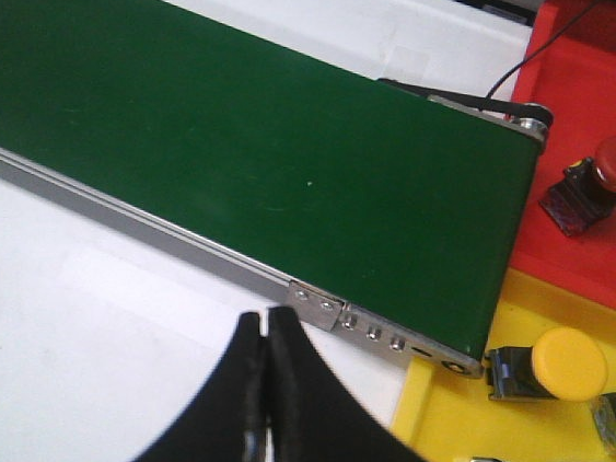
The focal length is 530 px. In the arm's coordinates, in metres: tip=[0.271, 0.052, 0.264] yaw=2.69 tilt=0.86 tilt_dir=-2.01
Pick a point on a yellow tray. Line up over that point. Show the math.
Yellow tray: at (441, 416)
Going straight down, the gripper lands at: (282, 437)
Gap right in the image ~ 0.100 m
Gap up in the image ~ 0.015 m
Image right, in the arm's axes = (cos(yaw), sin(yaw)) = (cos(2.69), sin(2.69)) = (-0.900, 0.436)
Image up, in the arm's axes = (-sin(yaw), cos(yaw)) = (-0.436, -0.900)
Move = gap right * image right + gap up * image up = 0.100 * (-0.900, 0.436) + 0.015 * (-0.436, -0.900) = (-0.097, 0.030) m
New position = tip + move = (0.271, 0.052) + (-0.097, 0.030) = (0.174, 0.082) m
Distance to move = sqrt((-0.097)**2 + 0.030**2) = 0.102 m
Lined up before moving (within 0.02 m)? 0.102 >= 0.02, so no
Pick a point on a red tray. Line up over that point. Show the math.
Red tray: at (572, 87)
Going straight down, the gripper lands at: (282, 437)
Gap right in the image ~ 0.248 m
Gap up in the image ~ 0.261 m
Image right, in the arm's axes = (cos(yaw), sin(yaw)) = (cos(2.69), sin(2.69)) = (-0.900, 0.436)
Image up, in the arm's axes = (-sin(yaw), cos(yaw)) = (-0.436, -0.900)
Move = gap right * image right + gap up * image up = 0.248 * (-0.900, 0.436) + 0.261 * (-0.436, -0.900) = (-0.337, -0.127) m
New position = tip + move = (0.271, 0.052) + (-0.337, -0.127) = (-0.066, -0.075) m
Distance to move = sqrt((-0.337)**2 + (-0.127)**2) = 0.360 m
Lined up before moving (within 0.02 m)? 0.360 >= 0.02, so no
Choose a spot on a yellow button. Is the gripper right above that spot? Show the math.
Yellow button: at (556, 366)
Going straight down, the gripper lands at: (282, 437)
Gap right in the image ~ 0.142 m
Gap up in the image ~ 0.029 m
Image right, in the arm's axes = (cos(yaw), sin(yaw)) = (cos(2.69), sin(2.69)) = (-0.900, 0.436)
Image up, in the arm's axes = (-sin(yaw), cos(yaw)) = (-0.436, -0.900)
Move = gap right * image right + gap up * image up = 0.142 * (-0.900, 0.436) + 0.029 * (-0.436, -0.900) = (-0.140, 0.036) m
New position = tip + move = (0.271, 0.052) + (-0.140, 0.036) = (0.131, 0.088) m
Distance to move = sqrt((-0.140)**2 + 0.036**2) = 0.145 m
Lined up (within 0.02 m)? 0.145 >= 0.02, so no
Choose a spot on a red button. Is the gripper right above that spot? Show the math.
Red button: at (585, 189)
Going straight down, the gripper lands at: (282, 437)
Gap right in the image ~ 0.204 m
Gap up in the image ~ 0.143 m
Image right, in the arm's axes = (cos(yaw), sin(yaw)) = (cos(2.69), sin(2.69)) = (-0.900, 0.436)
Image up, in the arm's axes = (-sin(yaw), cos(yaw)) = (-0.436, -0.900)
Move = gap right * image right + gap up * image up = 0.204 * (-0.900, 0.436) + 0.143 * (-0.436, -0.900) = (-0.246, -0.040) m
New position = tip + move = (0.271, 0.052) + (-0.246, -0.040) = (0.025, 0.012) m
Distance to move = sqrt((-0.246)**2 + (-0.040)**2) = 0.249 m
Lined up (within 0.02 m)? 0.249 >= 0.02, so no
